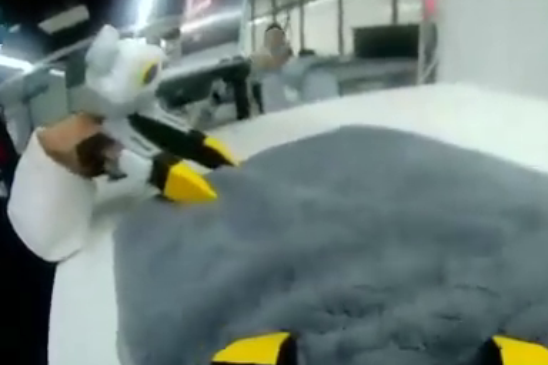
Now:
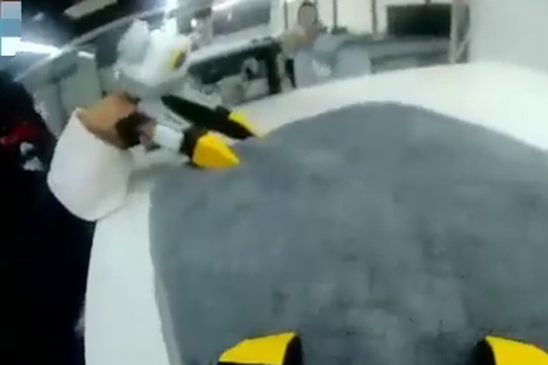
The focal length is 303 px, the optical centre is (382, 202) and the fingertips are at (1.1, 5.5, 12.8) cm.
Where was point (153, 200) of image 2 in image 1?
[117, 240]
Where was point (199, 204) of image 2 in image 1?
[171, 243]
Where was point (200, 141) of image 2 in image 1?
[172, 170]
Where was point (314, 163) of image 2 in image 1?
[297, 193]
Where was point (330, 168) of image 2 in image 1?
[314, 198]
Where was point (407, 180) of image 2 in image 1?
[400, 206]
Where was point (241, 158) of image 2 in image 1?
[217, 191]
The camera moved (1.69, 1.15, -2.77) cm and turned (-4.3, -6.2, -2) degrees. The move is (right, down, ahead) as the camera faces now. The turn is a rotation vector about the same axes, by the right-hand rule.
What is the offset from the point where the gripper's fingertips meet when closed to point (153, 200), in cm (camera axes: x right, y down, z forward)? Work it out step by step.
Same point in image 1: (117, 240)
Lens distortion: too large to triangulate
Depth ≈ 22.5 cm
Right of the camera ≈ -21.6 cm
Down from the camera ≈ -0.2 cm
From the fingertips = (right, down, depth) - fingertips = (-21.6, -0.2, 22.5) - (1.1, 5.5, 12.8) = (-22.7, -5.7, 9.7) cm
Between the fingers? no
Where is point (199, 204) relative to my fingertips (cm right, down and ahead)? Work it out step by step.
Same point in image 1: (171, 243)
Lens distortion: too large to triangulate
Depth ≈ 21.0 cm
Right of the camera ≈ -14.6 cm
Down from the camera ≈ 0.2 cm
From the fingertips = (right, down, depth) - fingertips = (-14.6, 0.2, 21.0) - (1.1, 5.5, 12.8) = (-15.7, -5.3, 8.2) cm
Between the fingers? no
